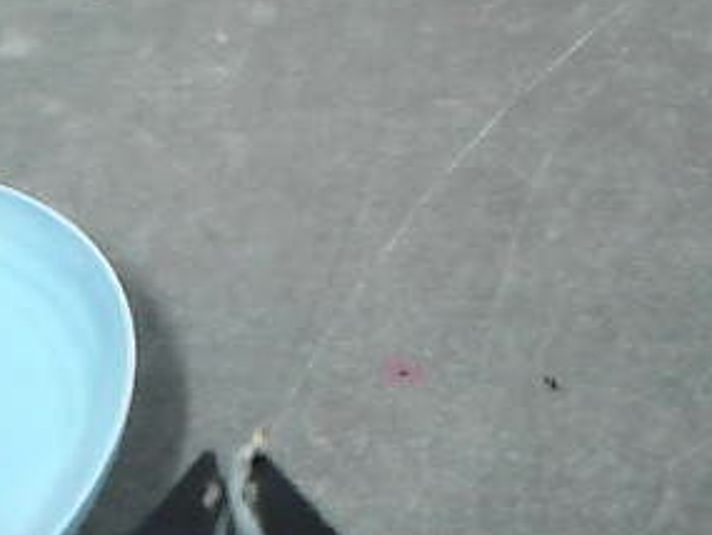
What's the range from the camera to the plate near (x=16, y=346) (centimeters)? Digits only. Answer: 30.1
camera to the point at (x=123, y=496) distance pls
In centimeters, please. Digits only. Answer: 26.6
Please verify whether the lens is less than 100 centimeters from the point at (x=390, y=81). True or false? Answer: true
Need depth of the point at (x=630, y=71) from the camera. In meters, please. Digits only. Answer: 0.418
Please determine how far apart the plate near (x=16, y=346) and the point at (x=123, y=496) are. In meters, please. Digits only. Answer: 0.061
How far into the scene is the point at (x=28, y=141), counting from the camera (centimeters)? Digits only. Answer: 39.1
